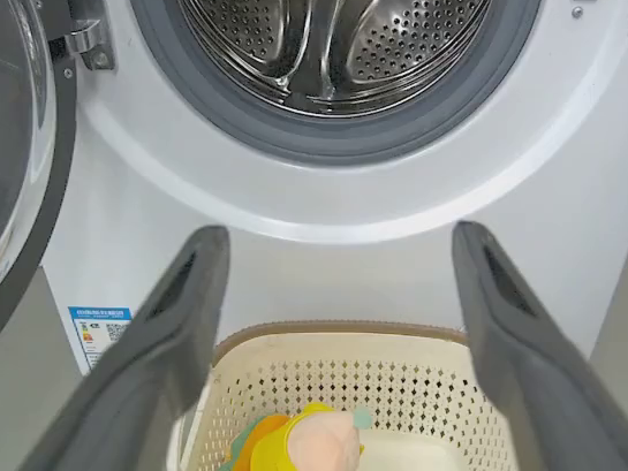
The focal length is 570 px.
### Which is more close to camera, pixel [599, 77] or pixel [264, 372]? Return JSON.
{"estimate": "pixel [599, 77]"}

### Between pixel [542, 16] and pixel [40, 342], how much farther out is the latter, in meters? No need to be exact. Return JSON.
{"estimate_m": 0.35}

### Report the depth value at pixel [220, 104]. In meters, please. No need to be exact. Return JSON.
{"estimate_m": 0.51}

### Estimate the camera's range to pixel [305, 433]. In meters, please. No need to be exact. Return JSON.
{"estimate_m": 0.50}

### I'd like the distance from the camera to pixel [451, 469]. In meters, please. No need to be exact. Return JSON.
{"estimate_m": 0.60}

### Distance, pixel [599, 77] to pixel [264, 372], in meters? No need to be exact. Return JSON.
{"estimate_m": 0.43}

